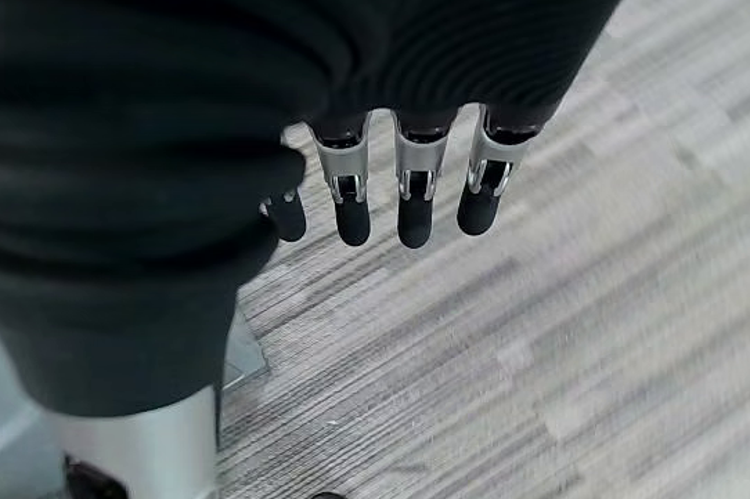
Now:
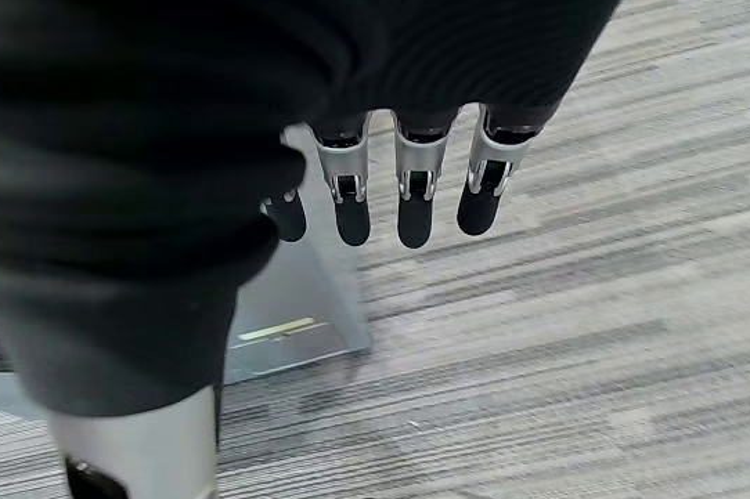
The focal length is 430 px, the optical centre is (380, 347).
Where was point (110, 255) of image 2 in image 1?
on the gripper
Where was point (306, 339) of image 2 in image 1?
hidden
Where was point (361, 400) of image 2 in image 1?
[275, 418]
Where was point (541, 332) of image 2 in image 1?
[419, 299]
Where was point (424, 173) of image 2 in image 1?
on the gripper
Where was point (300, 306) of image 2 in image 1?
hidden
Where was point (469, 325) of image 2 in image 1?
[354, 312]
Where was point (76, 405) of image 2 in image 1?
on the gripper
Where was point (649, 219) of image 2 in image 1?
hidden
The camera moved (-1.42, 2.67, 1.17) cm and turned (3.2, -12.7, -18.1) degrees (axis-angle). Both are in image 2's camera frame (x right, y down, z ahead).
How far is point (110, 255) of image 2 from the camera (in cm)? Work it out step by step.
Same point in image 1: it moves with the camera, so can't triangulate
Depth by eye ≈ 4.8 cm
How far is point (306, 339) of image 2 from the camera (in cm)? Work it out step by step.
Same point in image 1: hidden, so can't triangulate
Depth by eye ≈ 52.9 cm
